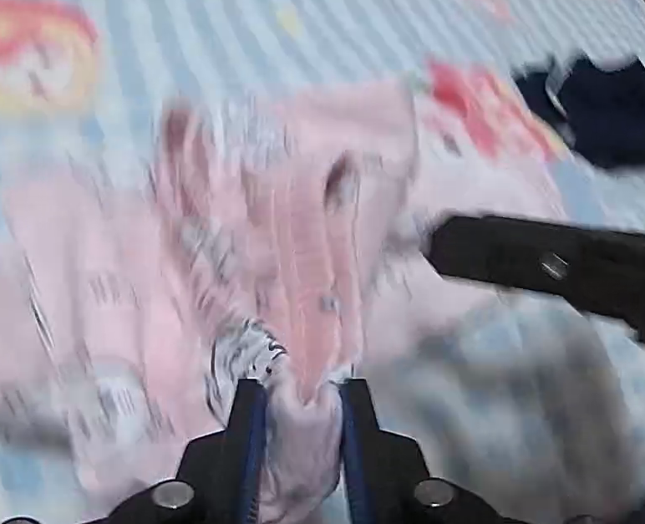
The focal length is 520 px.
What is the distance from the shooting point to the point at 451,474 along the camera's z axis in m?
0.218

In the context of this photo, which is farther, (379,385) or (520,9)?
(520,9)

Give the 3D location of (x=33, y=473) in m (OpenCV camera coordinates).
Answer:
(-0.101, 0.075, 0.150)

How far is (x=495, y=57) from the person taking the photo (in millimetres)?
467

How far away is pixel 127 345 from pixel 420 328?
143 millimetres

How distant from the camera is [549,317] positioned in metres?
0.286

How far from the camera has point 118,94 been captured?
0.817 feet

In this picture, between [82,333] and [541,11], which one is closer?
[82,333]

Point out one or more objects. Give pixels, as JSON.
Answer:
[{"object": "pink printed cotton garment", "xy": [225, 243]}]

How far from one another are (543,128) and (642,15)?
18.81 inches

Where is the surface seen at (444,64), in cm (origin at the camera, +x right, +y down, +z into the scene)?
(10.6, -16.8, 41.0)

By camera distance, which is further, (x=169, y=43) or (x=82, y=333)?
(x=169, y=43)

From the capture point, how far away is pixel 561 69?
0.445 metres

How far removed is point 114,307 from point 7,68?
180 mm

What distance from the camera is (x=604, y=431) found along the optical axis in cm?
26.3

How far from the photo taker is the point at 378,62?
1.190 feet

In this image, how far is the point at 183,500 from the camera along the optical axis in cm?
7.0

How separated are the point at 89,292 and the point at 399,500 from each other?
0.397 feet
